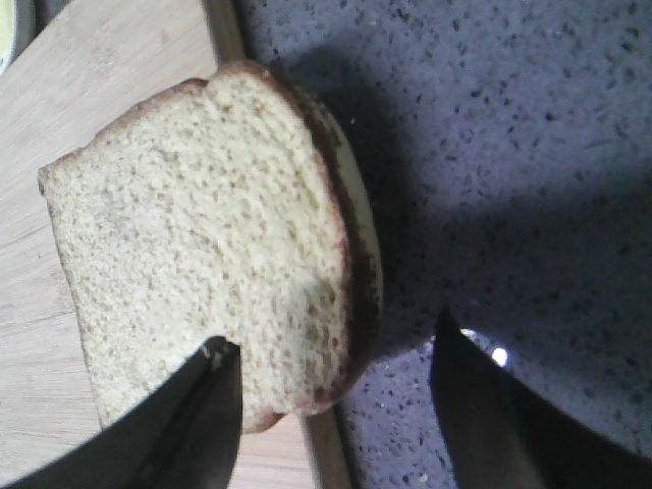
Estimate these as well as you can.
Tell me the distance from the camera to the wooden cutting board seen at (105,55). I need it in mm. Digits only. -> 209
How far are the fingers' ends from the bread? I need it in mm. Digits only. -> 64
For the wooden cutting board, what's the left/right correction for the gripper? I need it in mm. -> 94 left
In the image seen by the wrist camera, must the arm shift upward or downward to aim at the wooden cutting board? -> up
